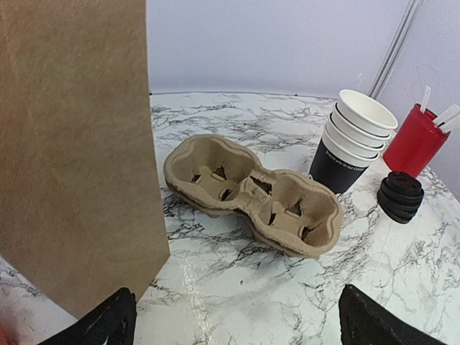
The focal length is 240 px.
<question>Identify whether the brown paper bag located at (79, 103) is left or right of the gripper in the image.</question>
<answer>Left</answer>
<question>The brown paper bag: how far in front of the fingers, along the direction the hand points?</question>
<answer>29 mm</answer>
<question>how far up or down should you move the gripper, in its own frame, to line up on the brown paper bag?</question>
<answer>Up 80 mm</answer>
